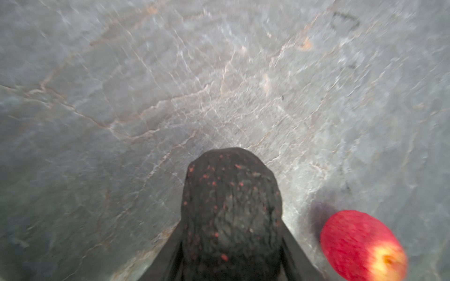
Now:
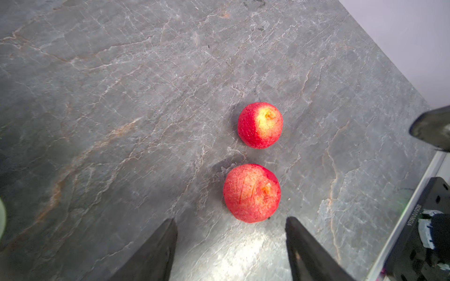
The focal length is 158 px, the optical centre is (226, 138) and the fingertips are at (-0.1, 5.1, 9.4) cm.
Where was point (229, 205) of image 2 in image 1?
out of view
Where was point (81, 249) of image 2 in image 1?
out of view
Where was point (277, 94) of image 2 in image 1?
[370, 174]
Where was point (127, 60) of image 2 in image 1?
[178, 122]
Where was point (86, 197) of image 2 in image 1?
out of view
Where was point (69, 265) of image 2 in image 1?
out of view
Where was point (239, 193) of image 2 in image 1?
out of view
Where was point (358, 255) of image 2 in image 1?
out of view
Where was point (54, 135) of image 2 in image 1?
[89, 241]
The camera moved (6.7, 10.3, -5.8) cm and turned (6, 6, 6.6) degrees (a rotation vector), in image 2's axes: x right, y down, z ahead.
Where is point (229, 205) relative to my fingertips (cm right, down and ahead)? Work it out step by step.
Same point in image 1: out of view, so can't triangulate
Depth by eye ~ 15.6 cm
Right of the camera ~ 0.3 cm
Down from the camera ~ 6.1 cm
From the fingertips = (right, down, depth) - fingertips = (0.3, 6.1, 15.6) - (-0.1, 5.1, 9.4) = (0.4, 1.0, 6.2) cm
Between the fingers? no
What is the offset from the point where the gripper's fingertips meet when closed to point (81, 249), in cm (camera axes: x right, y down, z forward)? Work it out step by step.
Same point in image 1: out of view, so can't triangulate
Depth by eye ~ 14.1 cm
Right of the camera ~ -13.0 cm
Down from the camera ~ 9.3 cm
From the fingertips = (right, down, depth) - fingertips = (-13.0, 9.3, 14.1) - (-0.1, 5.1, 9.4) = (-12.9, 4.2, 4.7) cm
Between the fingers? no
